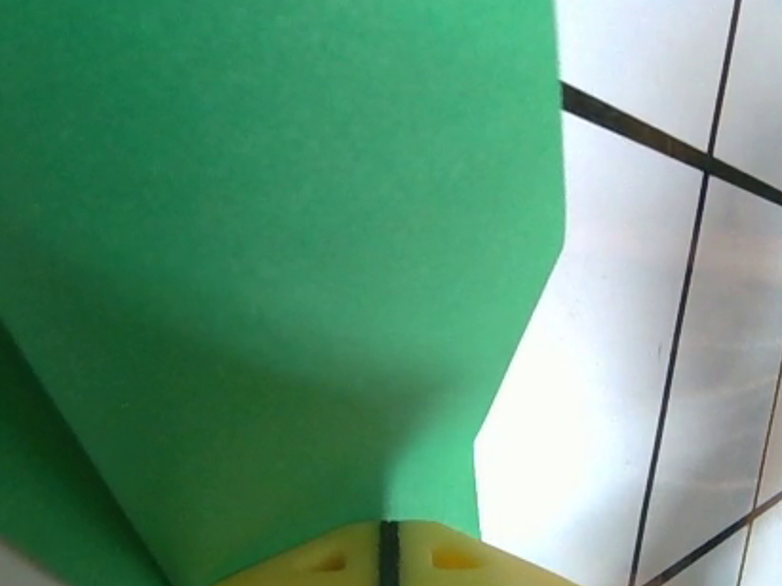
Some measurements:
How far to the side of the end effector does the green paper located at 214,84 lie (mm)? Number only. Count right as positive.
-16
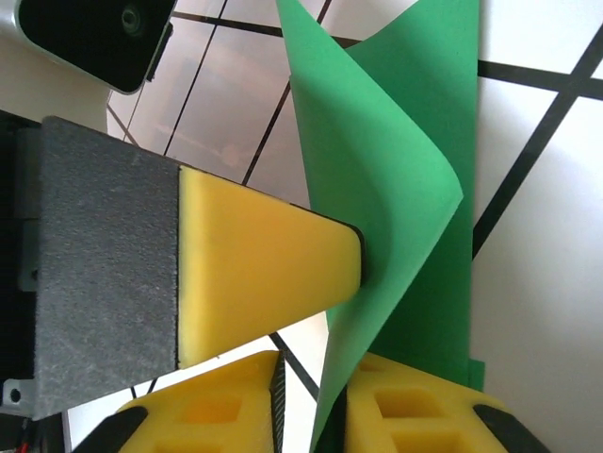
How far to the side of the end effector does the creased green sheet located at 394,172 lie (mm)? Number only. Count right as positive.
20
